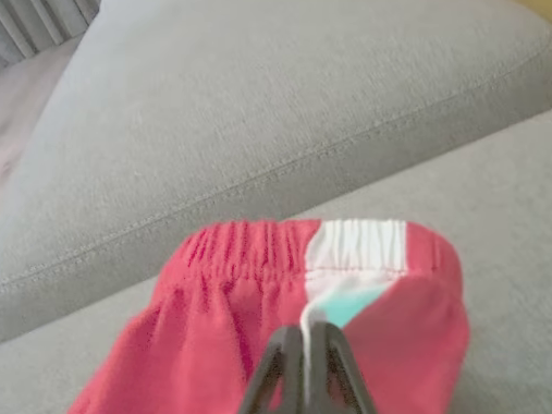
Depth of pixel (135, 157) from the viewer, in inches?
18.2in
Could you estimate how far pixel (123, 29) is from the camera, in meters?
0.845m
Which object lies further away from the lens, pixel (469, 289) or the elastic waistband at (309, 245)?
pixel (469, 289)
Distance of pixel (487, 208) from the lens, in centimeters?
22.1cm
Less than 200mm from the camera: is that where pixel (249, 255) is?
yes
